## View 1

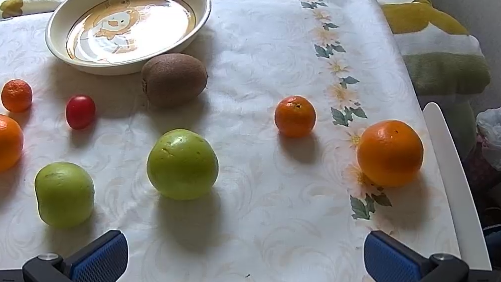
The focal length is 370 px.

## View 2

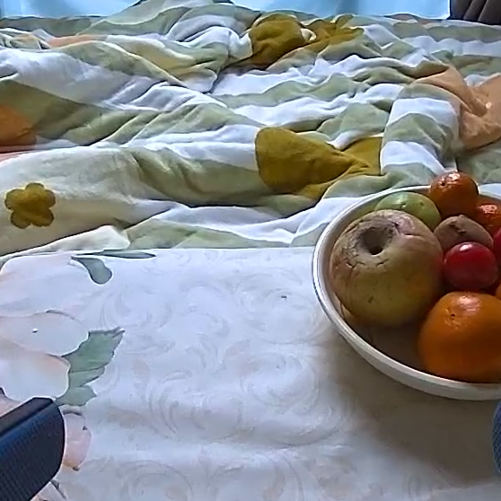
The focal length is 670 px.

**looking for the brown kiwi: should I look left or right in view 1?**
left

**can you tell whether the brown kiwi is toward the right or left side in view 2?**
right

